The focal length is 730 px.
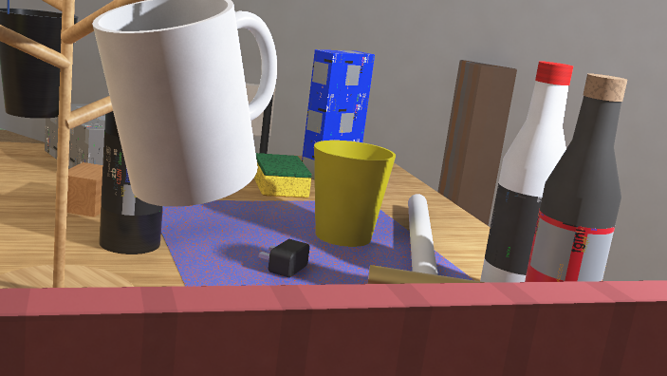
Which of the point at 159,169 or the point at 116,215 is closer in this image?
the point at 159,169

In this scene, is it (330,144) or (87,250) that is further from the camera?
(330,144)

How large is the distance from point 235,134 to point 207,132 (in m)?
0.020

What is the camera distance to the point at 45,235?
721 mm

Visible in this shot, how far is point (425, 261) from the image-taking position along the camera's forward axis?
71.4cm

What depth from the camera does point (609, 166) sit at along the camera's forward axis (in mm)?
574

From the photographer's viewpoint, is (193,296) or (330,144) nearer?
(193,296)

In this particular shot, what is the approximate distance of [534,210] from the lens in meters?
0.654

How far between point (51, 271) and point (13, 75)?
166 mm

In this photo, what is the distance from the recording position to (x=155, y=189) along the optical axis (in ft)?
1.318

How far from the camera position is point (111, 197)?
0.690m

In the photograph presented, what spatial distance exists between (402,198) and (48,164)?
482 millimetres

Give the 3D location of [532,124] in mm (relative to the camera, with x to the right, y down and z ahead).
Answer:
(179, -57, 654)

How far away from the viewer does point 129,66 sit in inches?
14.47

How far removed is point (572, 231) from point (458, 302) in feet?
1.110

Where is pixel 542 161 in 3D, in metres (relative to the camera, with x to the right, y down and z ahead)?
(0.185, -0.023, 0.646)

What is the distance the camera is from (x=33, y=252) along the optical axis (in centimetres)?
67.9
